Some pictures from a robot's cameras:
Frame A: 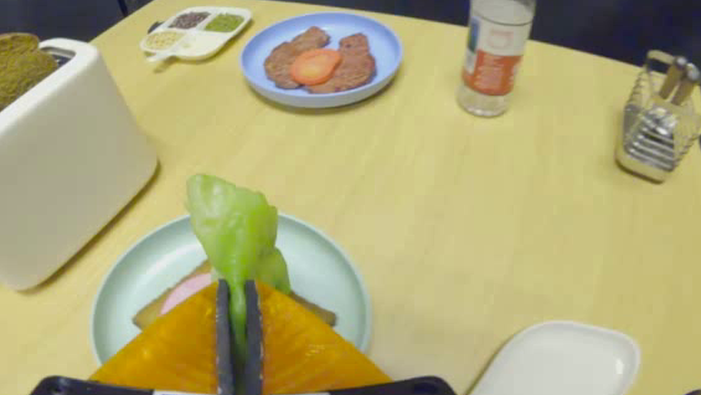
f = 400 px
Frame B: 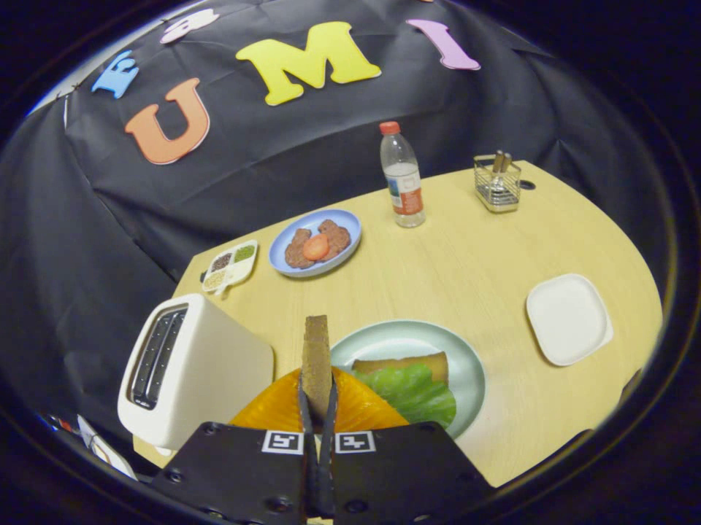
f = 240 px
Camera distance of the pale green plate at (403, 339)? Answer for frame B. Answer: 27.3 cm.
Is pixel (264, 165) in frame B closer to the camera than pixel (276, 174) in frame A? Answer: No.
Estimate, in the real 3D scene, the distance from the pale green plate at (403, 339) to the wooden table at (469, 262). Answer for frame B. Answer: 18.5 cm.
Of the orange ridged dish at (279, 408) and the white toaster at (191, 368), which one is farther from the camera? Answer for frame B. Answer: The white toaster.
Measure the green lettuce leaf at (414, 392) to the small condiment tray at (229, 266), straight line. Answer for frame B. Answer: 48.2 cm.
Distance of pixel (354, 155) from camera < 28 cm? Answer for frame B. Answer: No.
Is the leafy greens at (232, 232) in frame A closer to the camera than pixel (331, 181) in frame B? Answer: Yes.
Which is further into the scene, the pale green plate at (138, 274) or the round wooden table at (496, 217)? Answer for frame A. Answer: The round wooden table.
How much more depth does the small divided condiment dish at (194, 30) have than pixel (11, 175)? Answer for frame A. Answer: 32.1 cm.
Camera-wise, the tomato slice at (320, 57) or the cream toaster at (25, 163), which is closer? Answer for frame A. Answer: The cream toaster.
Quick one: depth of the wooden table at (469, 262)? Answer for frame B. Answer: 35.1 cm.
